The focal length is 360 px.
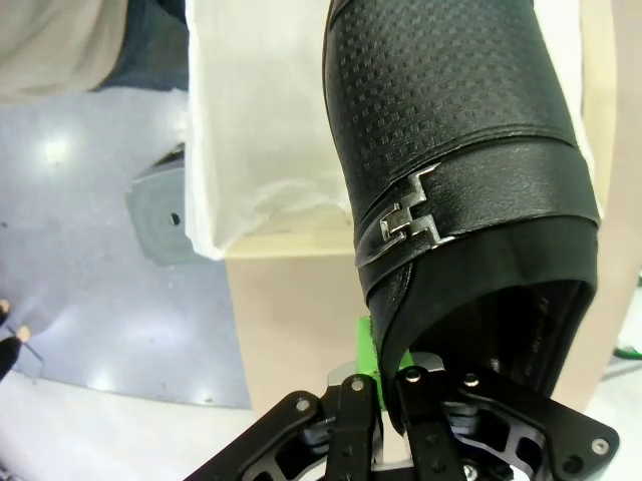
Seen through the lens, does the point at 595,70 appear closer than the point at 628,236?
Yes

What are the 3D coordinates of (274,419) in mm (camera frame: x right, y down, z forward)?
(-15, 51, 99)

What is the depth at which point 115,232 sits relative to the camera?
1380mm

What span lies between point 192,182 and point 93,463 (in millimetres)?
3072

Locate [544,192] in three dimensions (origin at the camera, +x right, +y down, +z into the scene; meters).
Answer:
(0.060, -0.015, 0.086)

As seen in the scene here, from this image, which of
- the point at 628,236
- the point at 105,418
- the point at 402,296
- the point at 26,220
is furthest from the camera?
the point at 105,418

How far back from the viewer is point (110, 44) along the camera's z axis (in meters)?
0.360

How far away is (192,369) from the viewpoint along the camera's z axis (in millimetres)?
1652

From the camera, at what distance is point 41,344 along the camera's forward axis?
1.664 metres

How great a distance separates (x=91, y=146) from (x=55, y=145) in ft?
0.705

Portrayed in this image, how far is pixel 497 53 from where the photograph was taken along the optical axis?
0.304 feet

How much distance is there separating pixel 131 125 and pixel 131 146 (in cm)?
8.3

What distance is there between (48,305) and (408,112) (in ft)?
6.941

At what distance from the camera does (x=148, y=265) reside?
4.698ft

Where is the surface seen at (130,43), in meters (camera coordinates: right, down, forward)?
(-0.261, -0.276, 0.391)

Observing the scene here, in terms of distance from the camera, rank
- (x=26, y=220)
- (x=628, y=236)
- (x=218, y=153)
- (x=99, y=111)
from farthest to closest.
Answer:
1. (x=26, y=220)
2. (x=99, y=111)
3. (x=628, y=236)
4. (x=218, y=153)

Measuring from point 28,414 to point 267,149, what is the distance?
3156 millimetres

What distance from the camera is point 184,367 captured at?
5.414ft

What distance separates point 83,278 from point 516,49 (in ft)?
6.048

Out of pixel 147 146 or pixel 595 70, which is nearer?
pixel 595 70

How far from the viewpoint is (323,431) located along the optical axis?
0.331 ft

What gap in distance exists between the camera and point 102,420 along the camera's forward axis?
73.77 inches

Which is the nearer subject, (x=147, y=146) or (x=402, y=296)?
(x=402, y=296)
